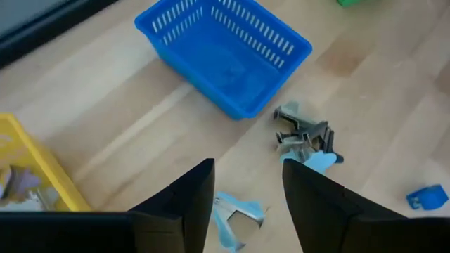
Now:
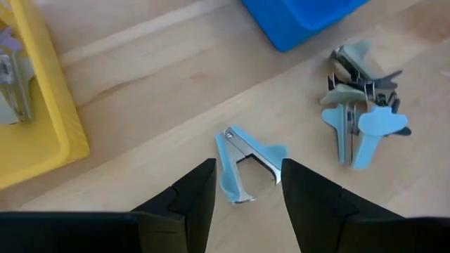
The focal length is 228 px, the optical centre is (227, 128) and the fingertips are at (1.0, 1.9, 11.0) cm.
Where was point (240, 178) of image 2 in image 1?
[233, 232]
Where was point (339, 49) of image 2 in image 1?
[278, 109]
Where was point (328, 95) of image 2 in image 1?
[280, 147]
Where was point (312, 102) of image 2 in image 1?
[271, 151]
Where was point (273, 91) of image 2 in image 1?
[239, 153]
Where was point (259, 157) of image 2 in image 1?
[242, 211]
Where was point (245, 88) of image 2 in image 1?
[218, 158]
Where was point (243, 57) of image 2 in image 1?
[211, 133]
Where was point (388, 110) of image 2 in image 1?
[320, 154]
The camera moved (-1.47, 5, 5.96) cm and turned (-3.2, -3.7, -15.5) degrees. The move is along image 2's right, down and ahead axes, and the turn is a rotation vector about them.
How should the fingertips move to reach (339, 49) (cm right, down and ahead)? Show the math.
In image 1: (278, 109)
Lens distortion: small
Without the rotation = (278, 109) rotated by (3.2, 3.7, 15.5) degrees = (299, 113)
Disparity in y = 113 - 49 = 64 px
Pixels from centre = 113 - 128 = -15 px
Depth = (focal length * move down - pixels from centre * move ahead) / disparity = (228 * 5 - (-15) * 5.96) / 64 = (1140 - (-89.4)) / 64 = 1229.4 / 64 = 19.2 cm
Right of the camera ≈ 9.5 cm
Down from the camera ≈ -6.8 cm
From the fingertips = (right, down, depth) - fingertips = (9.5, -6.8, 19.2) - (1.0, 1.9, 11.0) = (8.5, -8.7, 8.2) cm
Would closing now pinch that exact spot? no
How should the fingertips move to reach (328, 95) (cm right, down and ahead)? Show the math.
In image 1: (280, 147)
Lens distortion: small
Without the rotation = (280, 147) rotated by (3.2, 3.7, 15.5) degrees = (290, 150)
Disparity in y = 150 - 95 = 55 px
Pixels from centre = 150 - 128 = 22 px
Depth = (focal length * move down - pixels from centre * move ahead) / disparity = (228 * 5 - 22 * 5.96) / 55 = (1140 - 131.12) / 55 = 1008.88 / 55 = 18.3 cm
Right of the camera = (x - centre x) * depth / focal length = (328 - 227) * 18.3 / 228 = 8.1 cm
Down from the camera = (y - centre y) * depth / focal length = (95 - 128) * 18.3 / 228 = -2.6 cm
From the fingertips = (right, down, depth) - fingertips = (8.1, -2.6, 18.3) - (1.0, 1.9, 11.0) = (7.1, -4.5, 7.3) cm
Would closing now pinch that exact spot? no
